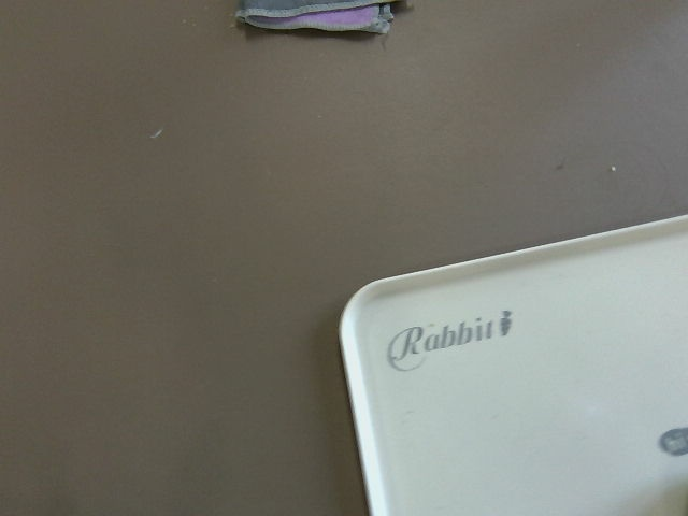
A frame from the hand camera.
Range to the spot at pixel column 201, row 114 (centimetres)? Roughly 37.6 centimetres
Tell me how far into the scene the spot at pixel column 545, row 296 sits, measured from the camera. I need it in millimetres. Roughly 342 millimetres
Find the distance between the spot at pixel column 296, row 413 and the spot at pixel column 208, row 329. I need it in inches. Roughly 3.3 inches
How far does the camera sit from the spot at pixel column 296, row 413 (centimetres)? Roughly 33.1 centimetres
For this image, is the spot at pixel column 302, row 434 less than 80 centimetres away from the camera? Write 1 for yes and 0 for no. 1
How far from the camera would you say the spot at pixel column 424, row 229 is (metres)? Roughly 0.355 metres
